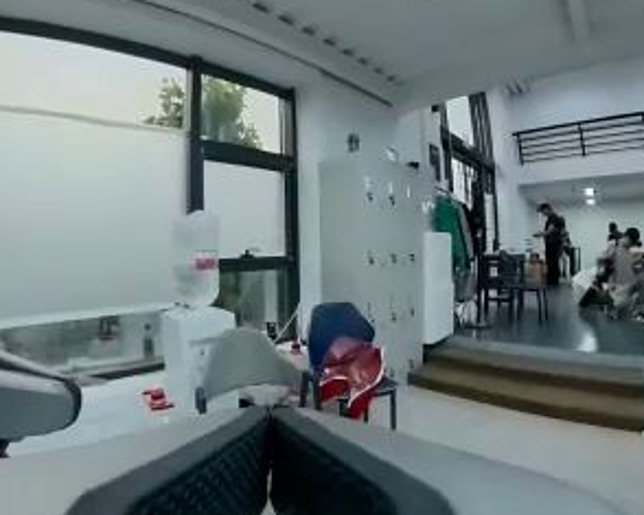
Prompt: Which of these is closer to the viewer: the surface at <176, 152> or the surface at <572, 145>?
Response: Between the surface at <176, 152> and the surface at <572, 145>, the lens is nearest to the surface at <176, 152>.

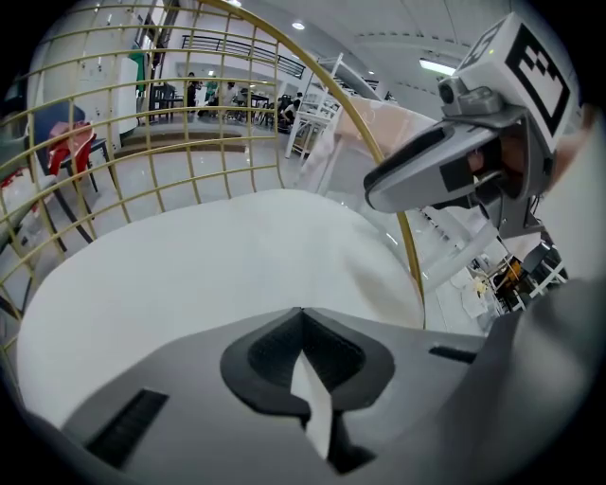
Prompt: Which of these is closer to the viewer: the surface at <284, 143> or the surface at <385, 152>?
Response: Between the surface at <284, 143> and the surface at <385, 152>, the lens is nearest to the surface at <385, 152>.

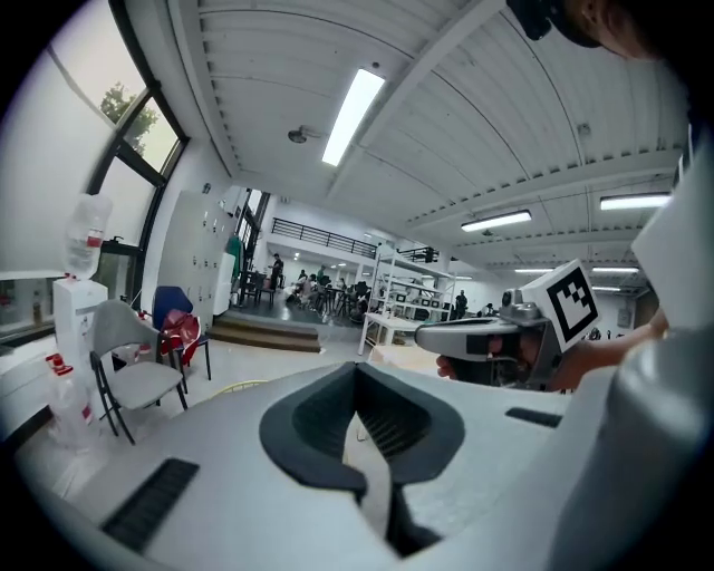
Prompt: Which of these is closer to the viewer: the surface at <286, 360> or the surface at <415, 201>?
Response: Between the surface at <286, 360> and the surface at <415, 201>, the lens is nearest to the surface at <286, 360>.

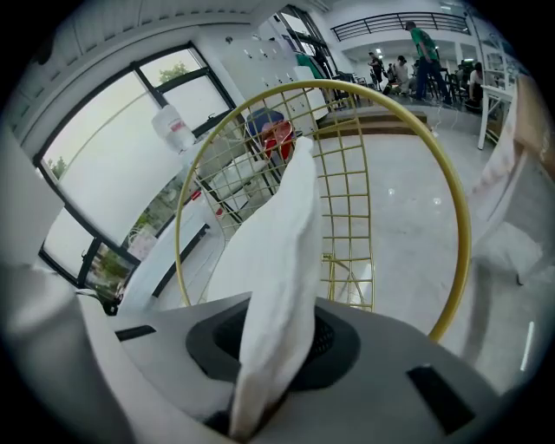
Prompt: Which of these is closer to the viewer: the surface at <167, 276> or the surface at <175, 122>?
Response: Between the surface at <167, 276> and the surface at <175, 122>, the lens is nearest to the surface at <175, 122>.

